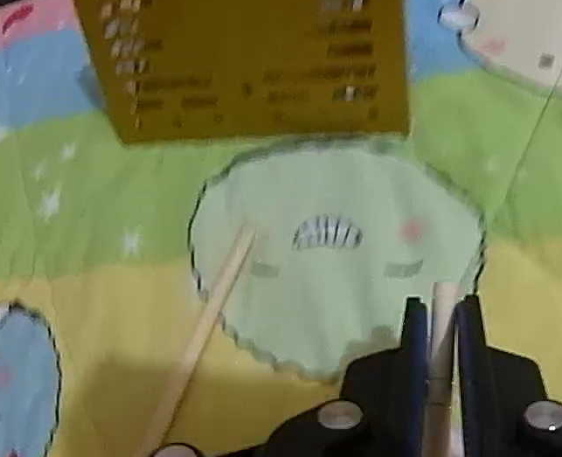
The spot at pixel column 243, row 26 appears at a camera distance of 0.21 meters.
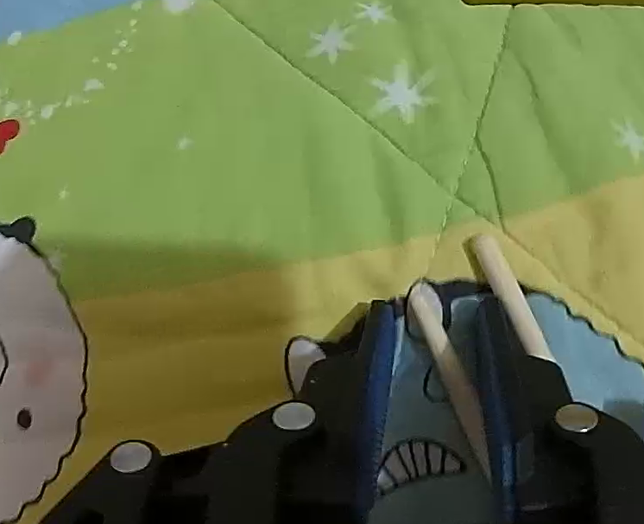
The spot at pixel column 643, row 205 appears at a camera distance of 0.12 meters.
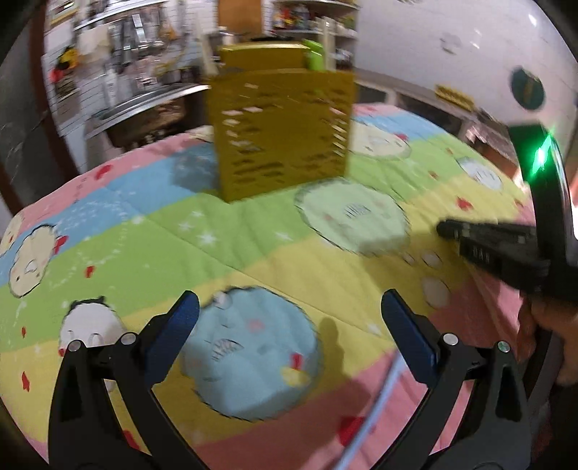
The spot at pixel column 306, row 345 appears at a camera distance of 0.13 meters.
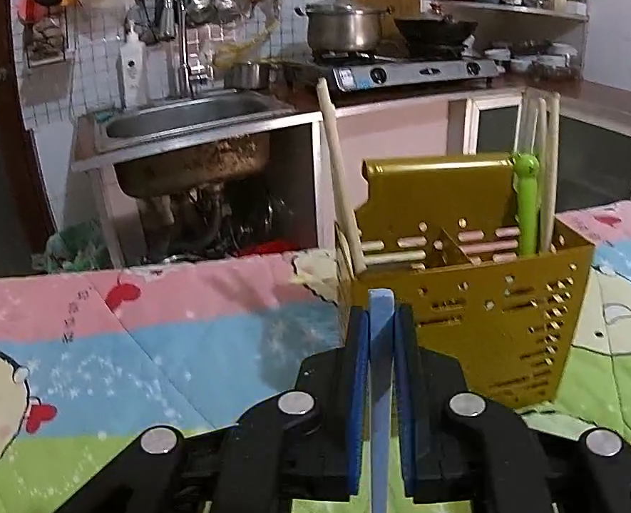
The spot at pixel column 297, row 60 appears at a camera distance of 1.35 meters.
